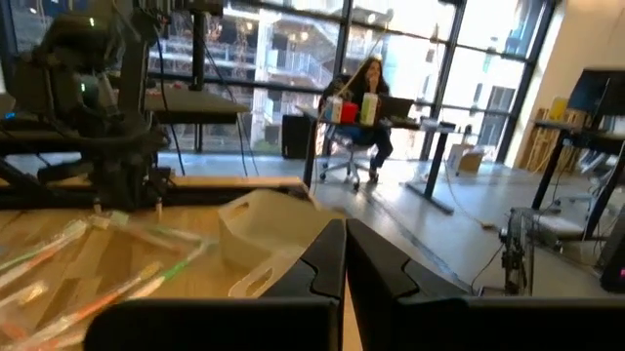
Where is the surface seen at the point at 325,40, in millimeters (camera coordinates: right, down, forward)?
(76, -1500, 3527)

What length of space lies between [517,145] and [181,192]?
5131 mm

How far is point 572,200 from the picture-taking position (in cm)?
341.6

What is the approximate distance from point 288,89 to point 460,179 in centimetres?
248.6

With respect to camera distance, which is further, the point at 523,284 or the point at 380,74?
the point at 380,74

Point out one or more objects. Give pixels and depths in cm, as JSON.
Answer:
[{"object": "desk", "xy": [438, 156], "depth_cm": 319.5}]

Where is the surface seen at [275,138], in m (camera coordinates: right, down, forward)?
(-0.504, -0.418, 3.719)

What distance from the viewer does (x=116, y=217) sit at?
57.6 centimetres

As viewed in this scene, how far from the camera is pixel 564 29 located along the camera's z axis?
4101 millimetres

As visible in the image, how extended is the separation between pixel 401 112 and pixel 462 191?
1.538 meters

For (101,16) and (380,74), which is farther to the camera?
(380,74)

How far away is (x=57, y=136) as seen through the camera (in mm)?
805

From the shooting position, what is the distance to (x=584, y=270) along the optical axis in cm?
237.3

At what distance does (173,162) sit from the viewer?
125.38 inches

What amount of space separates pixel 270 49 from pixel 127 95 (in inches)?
120.89

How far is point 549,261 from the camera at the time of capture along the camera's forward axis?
2.418 m

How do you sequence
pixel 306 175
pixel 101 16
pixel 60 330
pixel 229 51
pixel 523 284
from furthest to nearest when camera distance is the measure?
pixel 229 51
pixel 306 175
pixel 523 284
pixel 101 16
pixel 60 330

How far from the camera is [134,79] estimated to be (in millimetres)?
593
